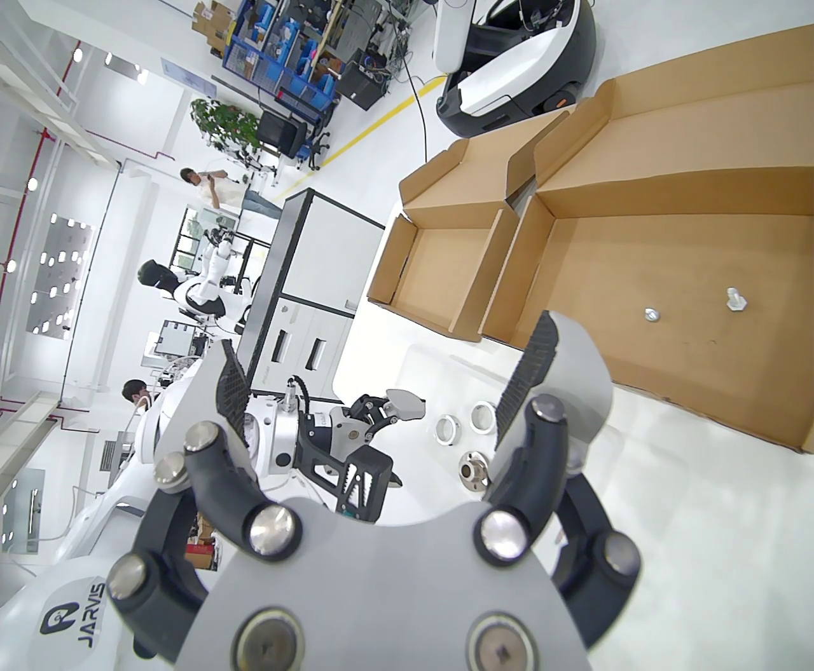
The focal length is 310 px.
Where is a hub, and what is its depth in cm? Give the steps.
Location: (473, 471)
Edge pixels: (472, 491), (474, 450)
Apparent span = √((474 − 472)² + (491 − 450)²) = 41 px
Actual span ≈ 5.7 cm
Depth = focal length × actual span ÷ apparent span = 310 × 5.7 ÷ 41 = 43.1 cm
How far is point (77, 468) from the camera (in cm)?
477.9
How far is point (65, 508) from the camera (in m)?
4.409
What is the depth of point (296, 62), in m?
4.010
